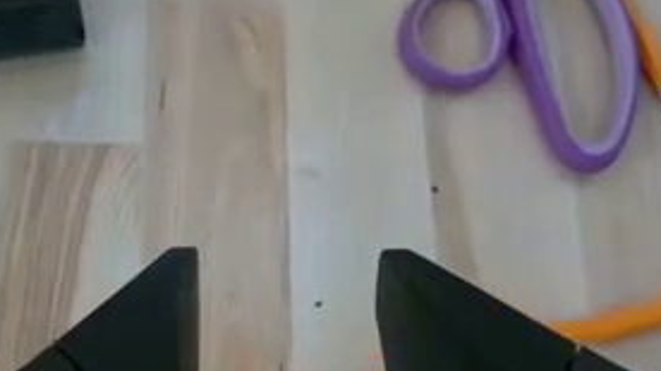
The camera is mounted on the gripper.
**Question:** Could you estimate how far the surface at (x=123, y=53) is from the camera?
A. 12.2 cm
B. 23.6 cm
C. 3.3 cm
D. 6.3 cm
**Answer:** B

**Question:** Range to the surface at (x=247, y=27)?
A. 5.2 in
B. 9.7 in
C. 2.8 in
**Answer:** B

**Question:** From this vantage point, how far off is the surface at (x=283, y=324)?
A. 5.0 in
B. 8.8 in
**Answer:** B

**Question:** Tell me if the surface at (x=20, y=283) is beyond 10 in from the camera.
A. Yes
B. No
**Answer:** B

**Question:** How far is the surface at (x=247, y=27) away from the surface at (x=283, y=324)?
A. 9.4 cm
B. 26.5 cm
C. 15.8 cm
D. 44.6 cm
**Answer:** A

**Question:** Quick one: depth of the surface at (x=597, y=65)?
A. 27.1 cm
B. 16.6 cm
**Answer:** A

